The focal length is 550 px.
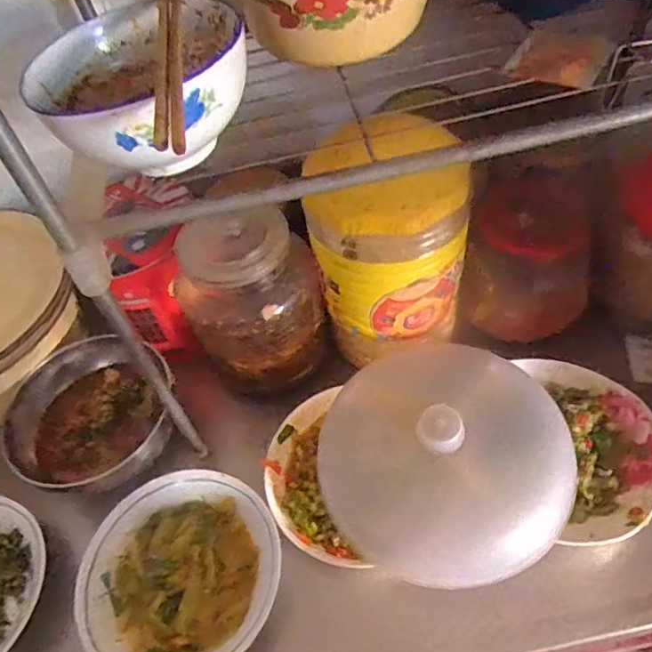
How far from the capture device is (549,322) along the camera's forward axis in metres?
0.561

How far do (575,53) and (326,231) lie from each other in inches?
9.04

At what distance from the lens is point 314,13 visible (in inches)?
15.49

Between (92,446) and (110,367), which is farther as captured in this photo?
(110,367)

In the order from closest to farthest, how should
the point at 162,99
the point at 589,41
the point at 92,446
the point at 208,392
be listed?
the point at 162,99 → the point at 589,41 → the point at 92,446 → the point at 208,392

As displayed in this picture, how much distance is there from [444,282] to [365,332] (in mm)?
94

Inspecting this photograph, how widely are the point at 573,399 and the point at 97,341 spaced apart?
0.498 meters

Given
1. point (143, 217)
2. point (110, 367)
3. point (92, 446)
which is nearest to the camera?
point (143, 217)

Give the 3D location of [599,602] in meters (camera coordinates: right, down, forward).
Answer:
(0.237, 0.240, 0.475)

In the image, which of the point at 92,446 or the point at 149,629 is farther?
the point at 92,446

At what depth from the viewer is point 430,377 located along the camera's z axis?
0.512 meters

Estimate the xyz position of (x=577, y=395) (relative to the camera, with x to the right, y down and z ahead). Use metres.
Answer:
(0.249, 0.069, 0.544)

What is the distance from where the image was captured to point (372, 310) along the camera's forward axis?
527 mm

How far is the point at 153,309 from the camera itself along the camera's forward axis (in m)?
0.611

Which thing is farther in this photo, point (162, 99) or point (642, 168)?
point (642, 168)

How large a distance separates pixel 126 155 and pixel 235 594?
0.375 meters

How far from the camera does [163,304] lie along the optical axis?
1.981ft

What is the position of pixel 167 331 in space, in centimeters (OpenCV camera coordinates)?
(-18.3, 0.6, 63.4)

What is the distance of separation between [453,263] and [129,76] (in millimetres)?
309

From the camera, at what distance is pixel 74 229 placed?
0.370 metres

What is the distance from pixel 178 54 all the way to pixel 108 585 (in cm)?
45.2

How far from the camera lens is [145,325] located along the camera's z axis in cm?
63.6

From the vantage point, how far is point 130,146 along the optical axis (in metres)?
0.325
